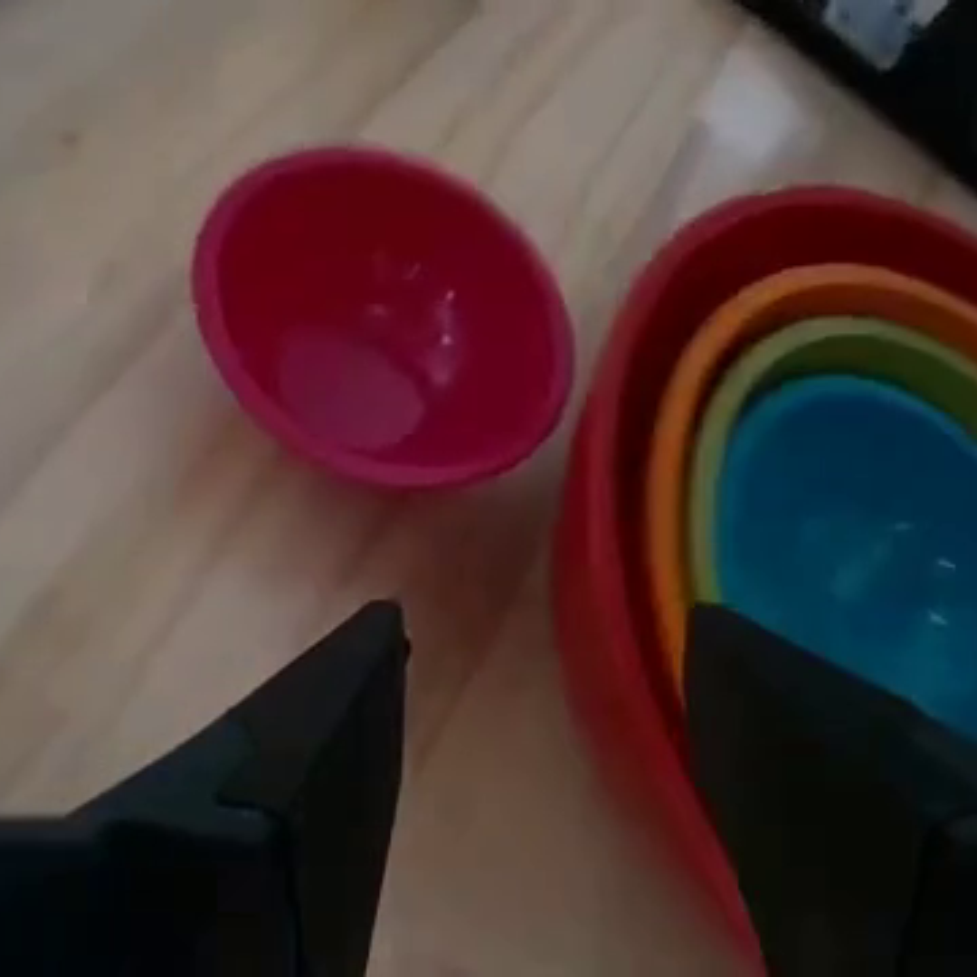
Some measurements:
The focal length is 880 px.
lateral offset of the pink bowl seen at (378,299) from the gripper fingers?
Left 4.8 cm.
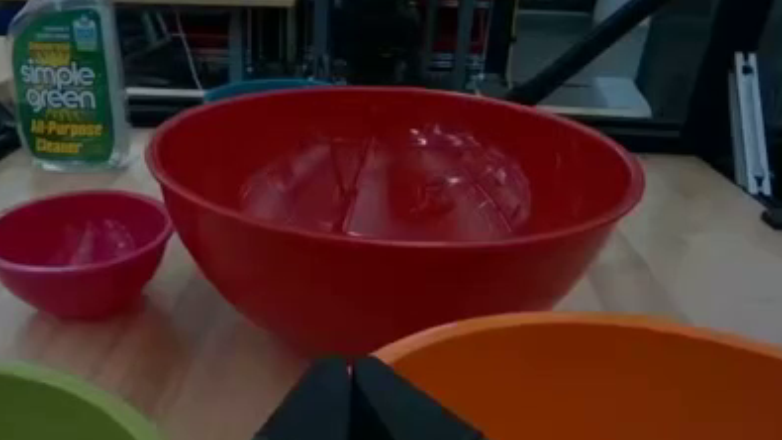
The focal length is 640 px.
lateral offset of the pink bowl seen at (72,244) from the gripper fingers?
Left 16.8 cm.
